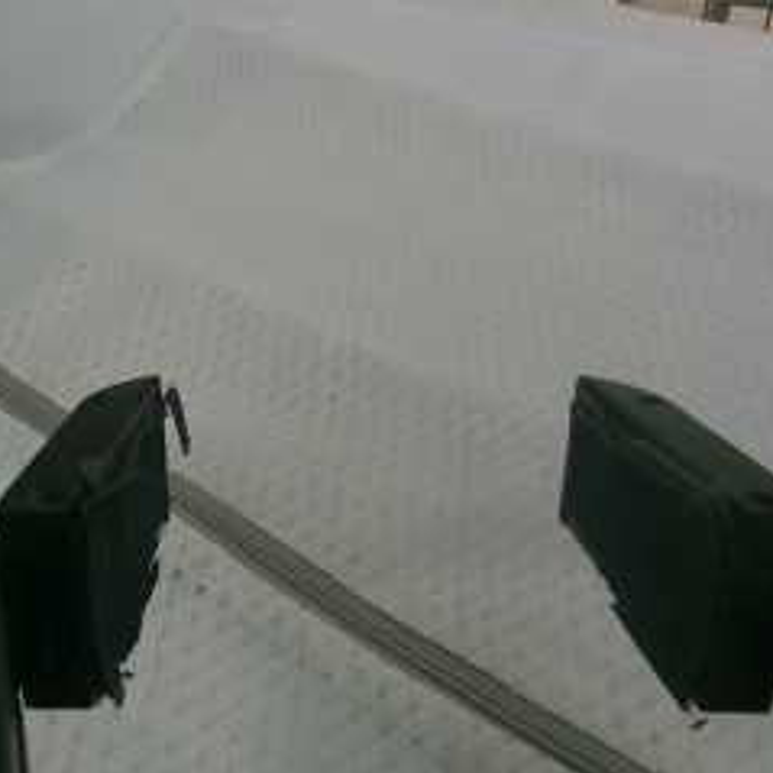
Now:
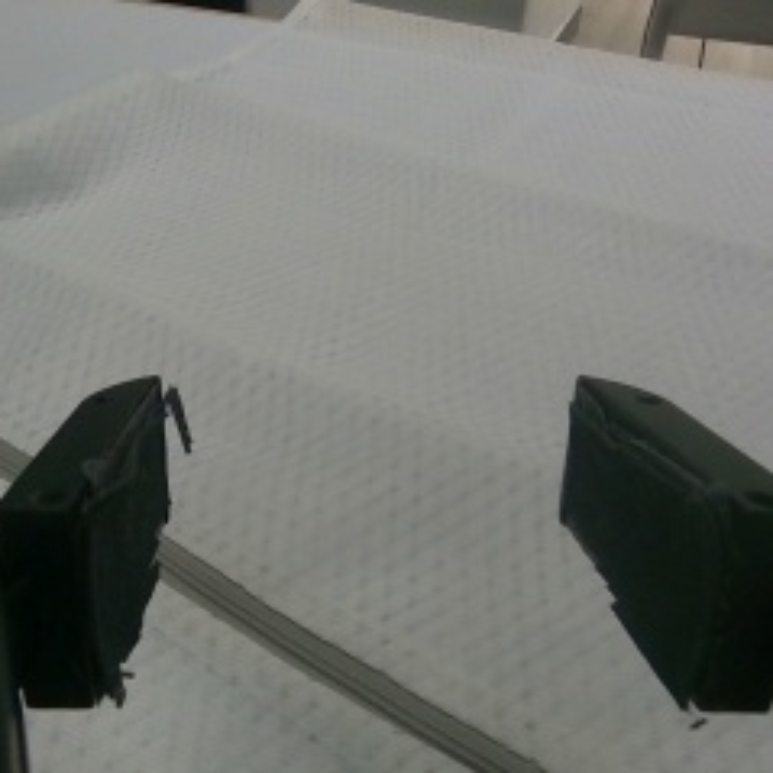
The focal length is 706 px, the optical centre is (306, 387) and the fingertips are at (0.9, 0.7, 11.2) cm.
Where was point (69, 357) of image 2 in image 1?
[141, 332]
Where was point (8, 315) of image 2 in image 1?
[77, 288]
